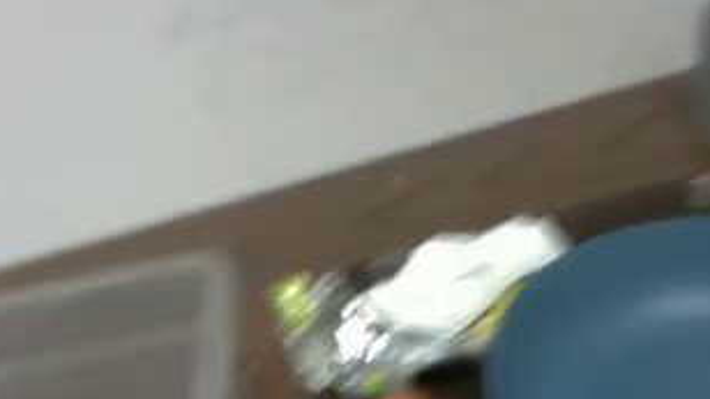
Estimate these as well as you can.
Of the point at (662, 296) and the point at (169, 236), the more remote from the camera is the point at (169, 236).
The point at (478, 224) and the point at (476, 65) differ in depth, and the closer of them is the point at (478, 224).
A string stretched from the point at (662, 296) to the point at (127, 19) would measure 41.4 cm.
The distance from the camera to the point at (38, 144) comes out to 57.8 cm.
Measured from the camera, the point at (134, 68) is 57.6 cm away.
